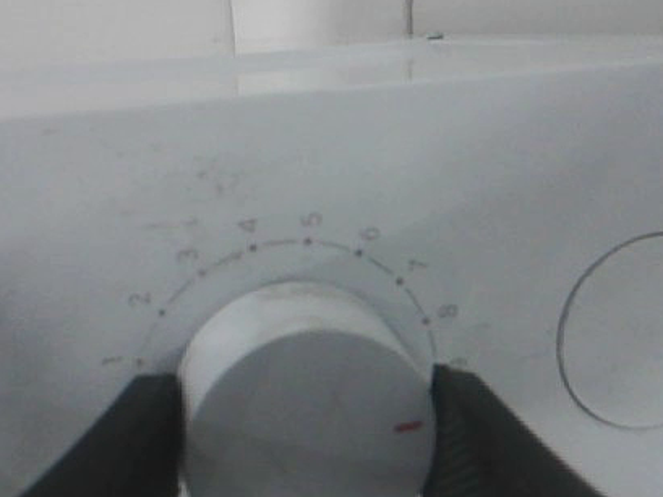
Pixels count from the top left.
Tell me whether the white numbered timer knob at (297, 420) is closer to the camera than the round button at (654, 331).
Answer:
yes
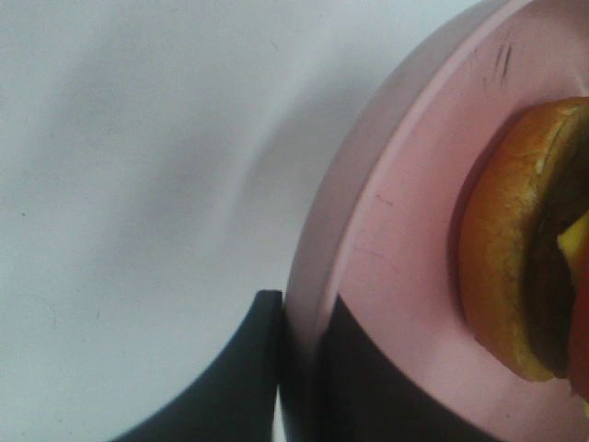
Tell me whether the spot at (59, 129) is closer to the camera than the burger at (525, 250).
Answer:
no
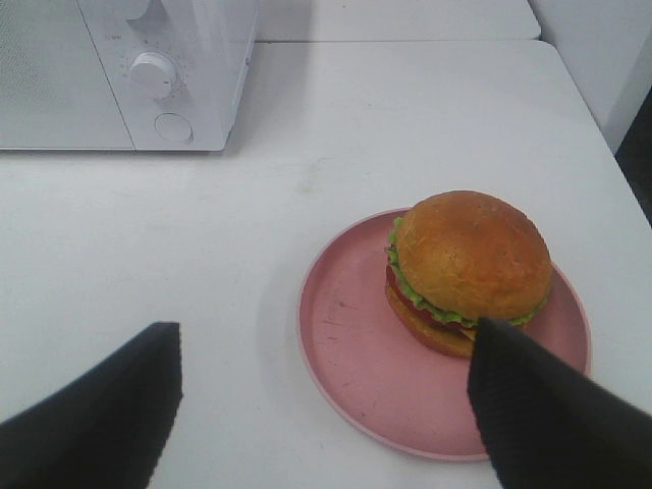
Tell me whether the flat round pink plate at (357, 347) is closer to the camera than the round burger at (469, 269).
Answer:
no
